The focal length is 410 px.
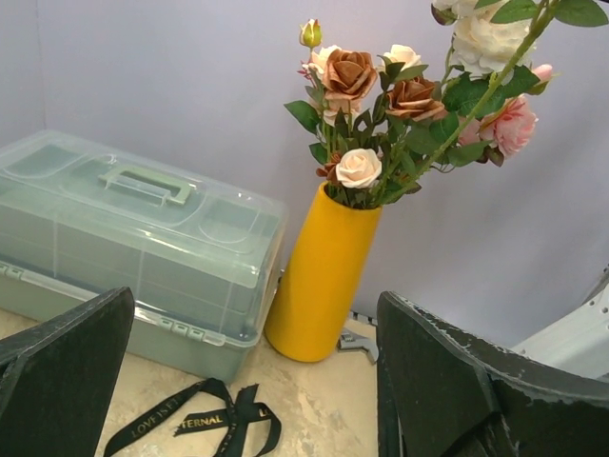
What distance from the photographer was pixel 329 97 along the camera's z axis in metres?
0.40

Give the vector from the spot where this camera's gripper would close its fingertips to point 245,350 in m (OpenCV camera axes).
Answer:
(-0.056, 0.128, 0.362)

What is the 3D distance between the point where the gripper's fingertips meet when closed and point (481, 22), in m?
0.35

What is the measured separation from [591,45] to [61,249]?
0.74m

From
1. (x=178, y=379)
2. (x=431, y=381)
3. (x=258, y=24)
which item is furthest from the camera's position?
(x=258, y=24)

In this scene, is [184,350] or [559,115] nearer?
[184,350]

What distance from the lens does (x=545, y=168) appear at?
25.93 inches

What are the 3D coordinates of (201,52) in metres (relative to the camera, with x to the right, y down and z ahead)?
(-0.165, -0.280, 0.643)

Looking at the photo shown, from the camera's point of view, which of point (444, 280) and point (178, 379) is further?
point (444, 280)

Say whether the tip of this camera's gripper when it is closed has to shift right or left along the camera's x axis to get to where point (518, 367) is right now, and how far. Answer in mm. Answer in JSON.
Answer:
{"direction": "right", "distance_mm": 59}

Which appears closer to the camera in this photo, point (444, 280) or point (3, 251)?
point (3, 251)

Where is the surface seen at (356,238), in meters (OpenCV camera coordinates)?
(0.066, 0.013, 0.543)

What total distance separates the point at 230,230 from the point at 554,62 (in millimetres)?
502

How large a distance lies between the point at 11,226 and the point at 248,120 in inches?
15.01

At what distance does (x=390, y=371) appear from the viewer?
13.1 cm

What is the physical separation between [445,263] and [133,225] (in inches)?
21.43

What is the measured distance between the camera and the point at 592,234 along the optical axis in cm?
69.8

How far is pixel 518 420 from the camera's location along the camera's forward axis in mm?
66

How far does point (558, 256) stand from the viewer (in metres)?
0.72

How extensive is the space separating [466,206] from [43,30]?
0.77m

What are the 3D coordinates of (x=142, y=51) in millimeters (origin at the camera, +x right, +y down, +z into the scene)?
(-266, -289, 653)

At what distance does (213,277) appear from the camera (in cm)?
47.1

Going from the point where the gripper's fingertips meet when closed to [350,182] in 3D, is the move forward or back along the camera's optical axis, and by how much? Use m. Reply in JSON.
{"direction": "forward", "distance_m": 0.296}

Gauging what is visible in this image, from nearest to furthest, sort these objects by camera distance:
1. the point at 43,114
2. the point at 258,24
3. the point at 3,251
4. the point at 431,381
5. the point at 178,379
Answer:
the point at 431,381, the point at 3,251, the point at 178,379, the point at 258,24, the point at 43,114

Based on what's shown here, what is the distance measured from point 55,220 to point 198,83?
32.9 centimetres

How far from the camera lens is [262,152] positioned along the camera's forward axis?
27.82 inches

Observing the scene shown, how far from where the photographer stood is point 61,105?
2.343ft
